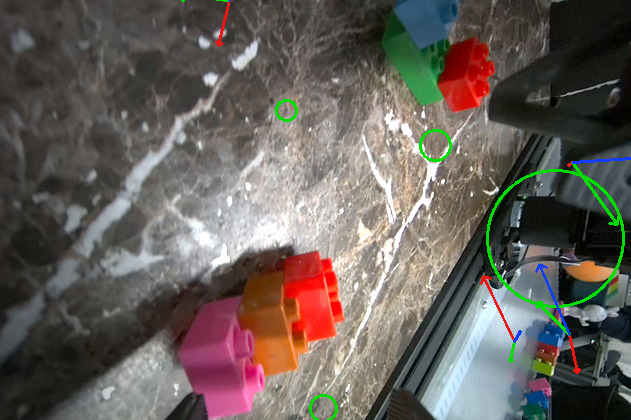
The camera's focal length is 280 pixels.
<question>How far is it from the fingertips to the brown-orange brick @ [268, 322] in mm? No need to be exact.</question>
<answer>31 mm.</answer>
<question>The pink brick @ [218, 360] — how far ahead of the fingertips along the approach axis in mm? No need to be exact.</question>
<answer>11 mm along the approach axis.</answer>
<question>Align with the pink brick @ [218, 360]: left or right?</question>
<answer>Left!</answer>
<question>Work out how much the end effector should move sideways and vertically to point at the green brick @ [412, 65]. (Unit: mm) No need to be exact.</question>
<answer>84 mm to the right and 103 mm up.</answer>
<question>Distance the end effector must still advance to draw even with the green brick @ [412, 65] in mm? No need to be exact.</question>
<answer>About 166 mm.</answer>
